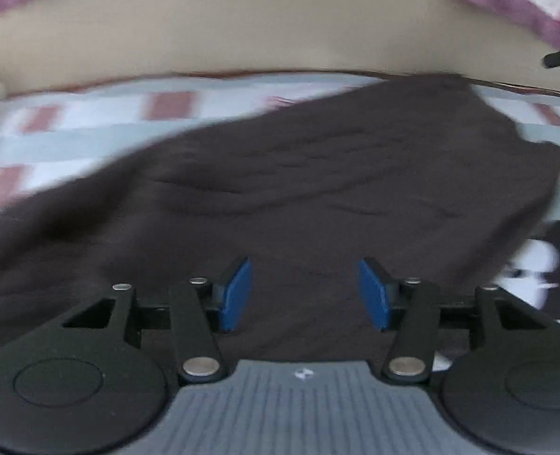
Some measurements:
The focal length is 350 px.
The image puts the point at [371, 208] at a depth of 31 centimeters.
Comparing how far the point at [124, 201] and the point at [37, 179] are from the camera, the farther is the point at [37, 179].
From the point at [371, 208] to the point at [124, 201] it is 22 centimeters.
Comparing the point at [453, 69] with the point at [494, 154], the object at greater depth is the point at [453, 69].
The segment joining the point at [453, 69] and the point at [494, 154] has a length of 19 centimeters.
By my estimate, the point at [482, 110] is 41 centimeters from the camera.
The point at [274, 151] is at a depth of 35 centimeters.
